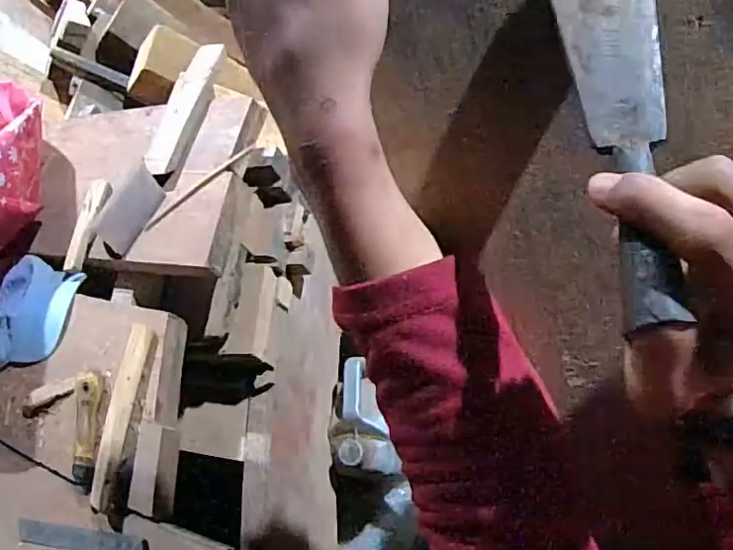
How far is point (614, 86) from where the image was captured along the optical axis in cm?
20.0

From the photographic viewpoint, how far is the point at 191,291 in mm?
767

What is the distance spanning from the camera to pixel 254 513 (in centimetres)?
78.2

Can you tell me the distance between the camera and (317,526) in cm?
91.2

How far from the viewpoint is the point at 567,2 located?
0.712ft

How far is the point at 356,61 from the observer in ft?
0.760

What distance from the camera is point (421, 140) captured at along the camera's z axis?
27.8 cm

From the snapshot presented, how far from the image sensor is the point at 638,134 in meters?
0.191

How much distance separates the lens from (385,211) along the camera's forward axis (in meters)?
0.245
